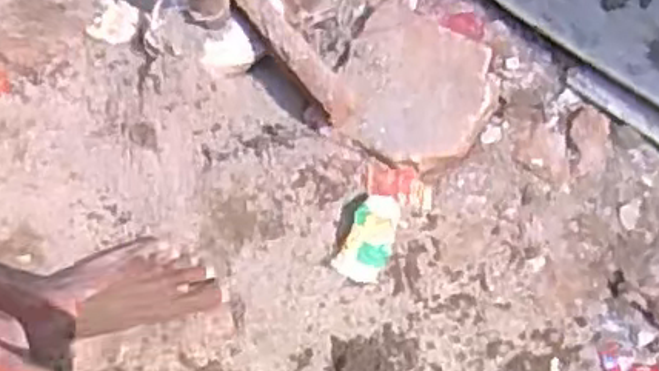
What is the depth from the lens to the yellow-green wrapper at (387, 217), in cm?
113.4
